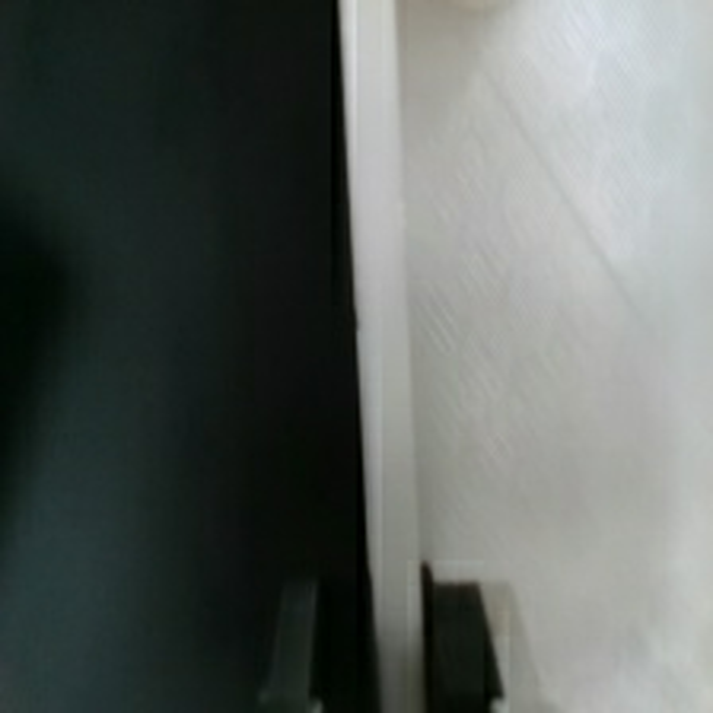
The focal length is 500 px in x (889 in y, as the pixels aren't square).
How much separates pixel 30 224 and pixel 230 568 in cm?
6.0

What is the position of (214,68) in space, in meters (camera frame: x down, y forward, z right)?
(-0.034, 0.107, -0.031)

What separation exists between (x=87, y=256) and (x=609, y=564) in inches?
4.65

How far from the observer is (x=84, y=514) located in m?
0.11

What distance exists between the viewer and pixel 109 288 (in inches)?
4.26

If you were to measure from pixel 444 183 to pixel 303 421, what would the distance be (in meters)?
0.04

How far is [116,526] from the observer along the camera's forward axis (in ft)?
0.36

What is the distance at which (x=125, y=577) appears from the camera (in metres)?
0.11

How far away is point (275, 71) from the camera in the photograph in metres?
0.11

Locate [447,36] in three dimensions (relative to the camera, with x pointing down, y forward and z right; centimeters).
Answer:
(-3.8, 10.7, 1.8)

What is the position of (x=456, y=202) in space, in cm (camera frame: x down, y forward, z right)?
(-1.8, 10.8, 2.1)

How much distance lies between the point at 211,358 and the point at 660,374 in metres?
0.10

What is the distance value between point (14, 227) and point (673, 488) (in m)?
0.14

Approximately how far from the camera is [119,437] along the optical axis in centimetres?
10.9

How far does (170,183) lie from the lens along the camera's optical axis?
10.8 cm

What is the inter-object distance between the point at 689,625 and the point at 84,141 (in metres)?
0.14

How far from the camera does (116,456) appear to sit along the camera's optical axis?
0.358ft

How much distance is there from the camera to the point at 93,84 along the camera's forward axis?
10.7cm
